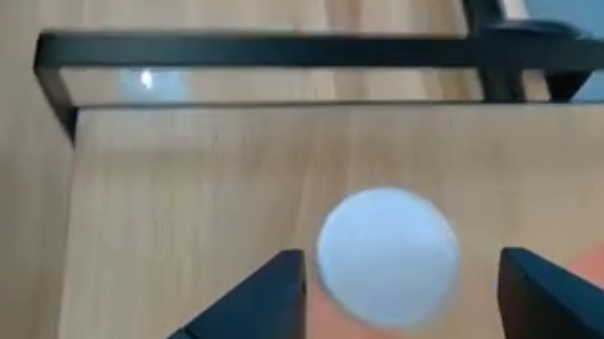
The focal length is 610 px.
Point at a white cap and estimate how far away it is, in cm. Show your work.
Position in the image: (386, 242)
Opposite edges: (337, 206), (437, 306)
Apparent size = sqrt((437 - 337)^2 + (306 - 206)^2) = 141 px
Physical size: about 2.5 cm
Distance from the camera = focal length * physical size / apparent size = 610 * 2.5 / 141 = 10.8 cm
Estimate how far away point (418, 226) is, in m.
0.113
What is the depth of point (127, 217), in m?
0.165
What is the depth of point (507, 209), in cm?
18.5
